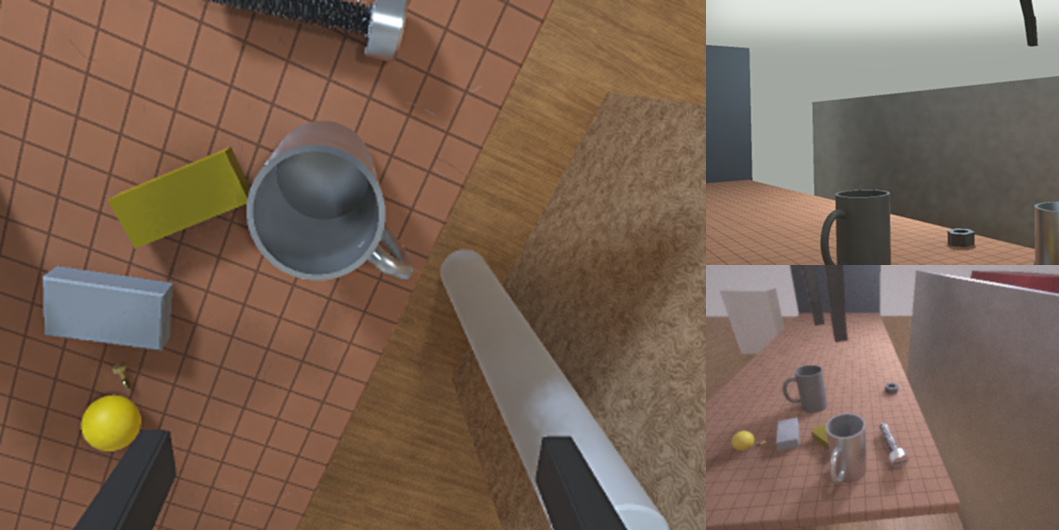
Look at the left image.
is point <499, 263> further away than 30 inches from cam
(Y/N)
Y
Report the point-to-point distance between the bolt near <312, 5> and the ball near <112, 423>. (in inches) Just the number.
11.9
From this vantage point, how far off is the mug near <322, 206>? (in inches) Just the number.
15.4
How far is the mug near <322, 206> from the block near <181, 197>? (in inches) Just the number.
3.5
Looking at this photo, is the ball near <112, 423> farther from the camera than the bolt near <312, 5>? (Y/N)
Y
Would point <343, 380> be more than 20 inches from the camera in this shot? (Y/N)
N
